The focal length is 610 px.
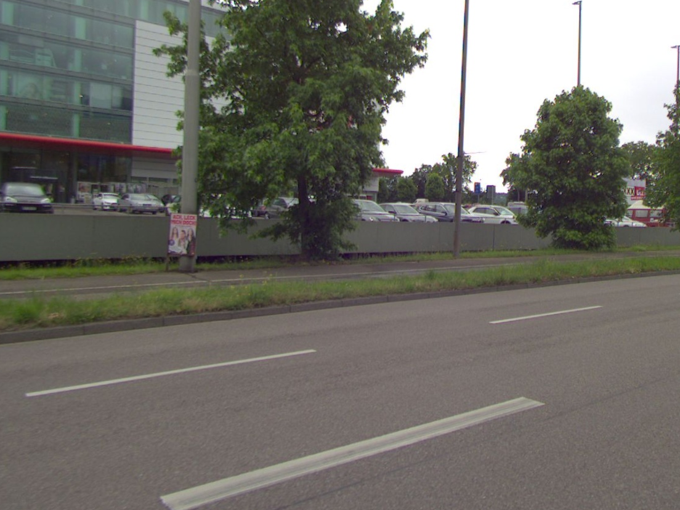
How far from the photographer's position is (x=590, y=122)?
75.0 ft

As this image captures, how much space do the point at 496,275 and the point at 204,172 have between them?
813 cm

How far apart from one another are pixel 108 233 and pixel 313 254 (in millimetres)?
6628

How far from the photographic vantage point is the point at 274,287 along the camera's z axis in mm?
10855

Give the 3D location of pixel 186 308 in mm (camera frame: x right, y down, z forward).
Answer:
(-2196, 734, 9379)

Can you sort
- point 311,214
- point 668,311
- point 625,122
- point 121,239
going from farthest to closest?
point 625,122
point 121,239
point 311,214
point 668,311

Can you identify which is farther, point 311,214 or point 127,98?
point 127,98

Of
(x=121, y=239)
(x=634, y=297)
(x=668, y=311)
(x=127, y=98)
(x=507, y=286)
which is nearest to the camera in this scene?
(x=668, y=311)

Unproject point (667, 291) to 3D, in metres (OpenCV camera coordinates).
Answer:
(6.99, 0.78, 12.40)

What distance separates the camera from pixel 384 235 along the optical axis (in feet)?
84.2

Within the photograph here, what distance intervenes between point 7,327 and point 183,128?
6.71m

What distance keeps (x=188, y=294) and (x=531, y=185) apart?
19.3 meters

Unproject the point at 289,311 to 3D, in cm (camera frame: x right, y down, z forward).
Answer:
(-78, 87, 1014)

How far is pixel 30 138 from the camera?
60916 millimetres

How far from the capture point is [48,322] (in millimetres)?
8449

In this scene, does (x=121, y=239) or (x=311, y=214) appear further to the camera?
(x=121, y=239)

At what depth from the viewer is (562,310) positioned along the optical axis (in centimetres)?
979

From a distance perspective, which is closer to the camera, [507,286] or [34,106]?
[507,286]

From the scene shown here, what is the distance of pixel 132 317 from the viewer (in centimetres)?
895

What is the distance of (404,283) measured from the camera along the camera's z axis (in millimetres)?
12105

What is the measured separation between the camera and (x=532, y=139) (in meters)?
24.3

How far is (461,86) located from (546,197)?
8234 millimetres

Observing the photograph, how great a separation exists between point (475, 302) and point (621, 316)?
2622 mm
